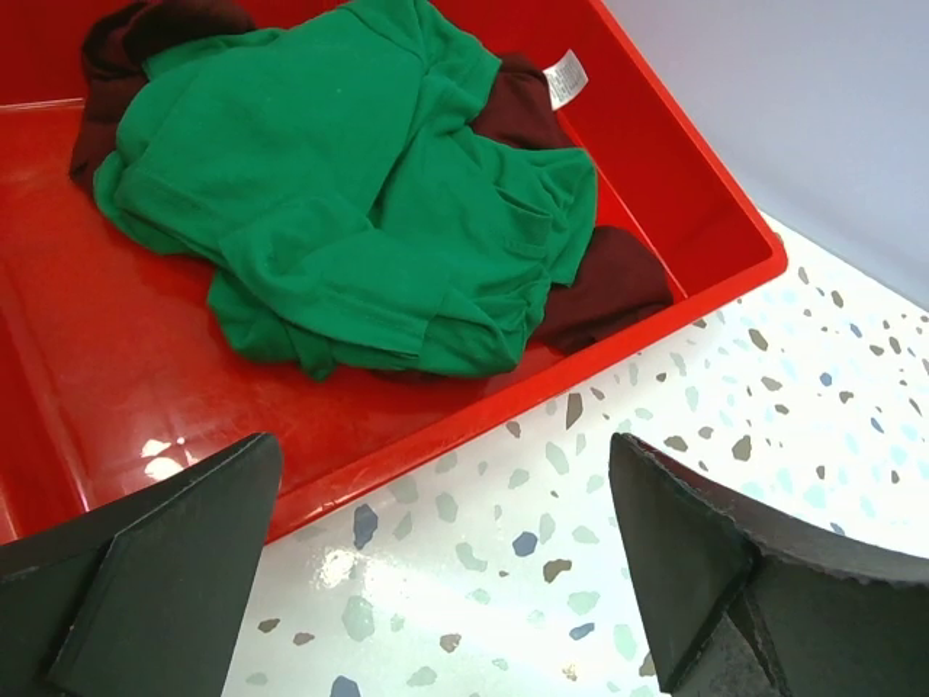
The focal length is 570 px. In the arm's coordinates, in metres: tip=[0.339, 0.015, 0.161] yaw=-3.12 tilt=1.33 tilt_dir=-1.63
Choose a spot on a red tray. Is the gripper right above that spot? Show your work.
Red tray: at (121, 376)
Going straight down, the gripper lands at: (346, 537)
Gap right in the image ≈ -0.114 m
Gap up in the image ≈ 0.064 m
Image right, in the arm's axes = (cos(yaw), sin(yaw)) = (cos(-3.12), sin(-3.12)) = (-1.000, -0.022)
Image up, in the arm's axes = (-sin(yaw), cos(yaw)) = (0.022, -1.000)
Move = gap right · image right + gap up · image up = -0.114 · (-1.000, -0.022) + 0.064 · (0.022, -1.000) = (0.115, -0.061) m
Goal = tip + move = (0.339, 0.015) + (0.115, -0.061) = (0.454, -0.046) m
Length of the move = √(0.115² + (-0.061)²) = 0.130 m
Lined up (within 0.02 m)? 0.130 ≥ 0.02, so no
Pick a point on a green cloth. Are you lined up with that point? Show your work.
Green cloth: at (308, 159)
Going straight down, the gripper lands at: (346, 537)
Gap right in the image ≈ -0.046 m
Gap up in the image ≈ 0.165 m
Image right, in the arm's axes = (cos(yaw), sin(yaw)) = (cos(-3.12), sin(-3.12)) = (-1.000, -0.022)
Image up, in the arm's axes = (-sin(yaw), cos(yaw)) = (0.022, -1.000)
Move = gap right · image right + gap up · image up = -0.046 · (-1.000, -0.022) + 0.165 · (0.022, -1.000) = (0.050, -0.164) m
Goal = tip + move = (0.339, 0.015) + (0.050, -0.164) = (0.389, -0.149) m
Length of the move = √(0.050² + (-0.164)²) = 0.171 m
Lined up (within 0.02 m)? 0.171 ≥ 0.02, so no
